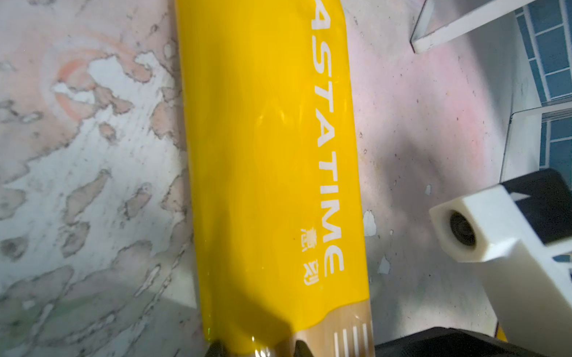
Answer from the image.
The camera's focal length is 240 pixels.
What depth does the camera see the surface at (x=268, y=13) at? 10.3 centimeters or so.
Is the surface at (x=389, y=120) more in the foreground than the surface at (x=65, y=112)? (Y/N) N.
For this image, determine the depth of the surface at (x=383, y=12). About 20.8 centimeters from the camera.
